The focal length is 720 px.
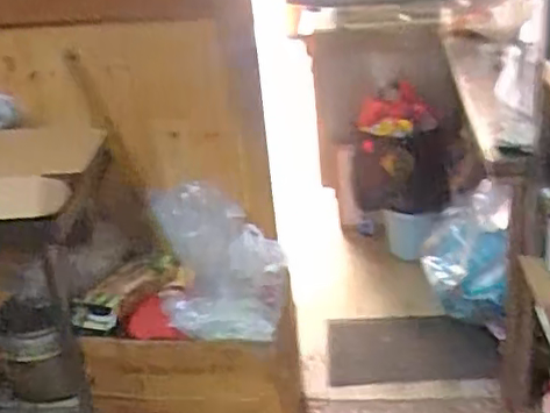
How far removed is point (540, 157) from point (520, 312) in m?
0.48

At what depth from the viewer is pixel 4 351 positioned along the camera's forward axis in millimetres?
1714

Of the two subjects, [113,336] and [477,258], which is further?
[477,258]

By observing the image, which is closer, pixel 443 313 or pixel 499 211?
pixel 499 211

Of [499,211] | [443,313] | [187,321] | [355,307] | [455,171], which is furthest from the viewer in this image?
[355,307]

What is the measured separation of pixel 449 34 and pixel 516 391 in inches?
49.11

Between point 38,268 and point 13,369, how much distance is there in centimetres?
29.2

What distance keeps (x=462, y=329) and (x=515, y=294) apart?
0.806 ft

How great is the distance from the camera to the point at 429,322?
213.6 cm

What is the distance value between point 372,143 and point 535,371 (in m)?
0.97

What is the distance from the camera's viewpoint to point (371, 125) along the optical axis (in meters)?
2.43

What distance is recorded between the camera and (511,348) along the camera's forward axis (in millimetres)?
1892

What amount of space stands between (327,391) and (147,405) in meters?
0.60

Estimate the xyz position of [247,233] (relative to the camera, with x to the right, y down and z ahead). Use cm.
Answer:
(-6.4, 6.1, 165.7)

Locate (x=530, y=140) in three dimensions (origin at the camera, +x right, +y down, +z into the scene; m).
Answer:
(0.550, -0.143, 1.546)

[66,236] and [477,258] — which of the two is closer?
[66,236]

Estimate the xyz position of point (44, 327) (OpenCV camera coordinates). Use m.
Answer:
(-0.523, 0.275, 1.641)

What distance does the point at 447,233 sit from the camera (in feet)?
6.47

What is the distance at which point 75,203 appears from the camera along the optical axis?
158.5 centimetres

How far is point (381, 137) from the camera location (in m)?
2.45

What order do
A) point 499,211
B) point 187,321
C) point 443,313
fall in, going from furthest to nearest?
point 443,313 > point 499,211 > point 187,321

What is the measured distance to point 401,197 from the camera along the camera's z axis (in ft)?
8.31

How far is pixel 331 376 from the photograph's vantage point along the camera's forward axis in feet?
7.29
